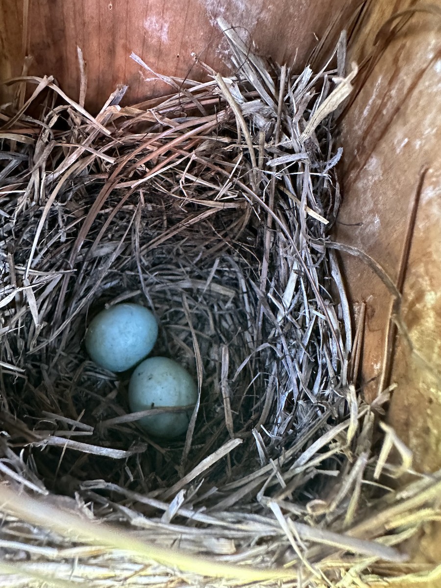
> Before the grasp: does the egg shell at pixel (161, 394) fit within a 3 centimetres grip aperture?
yes
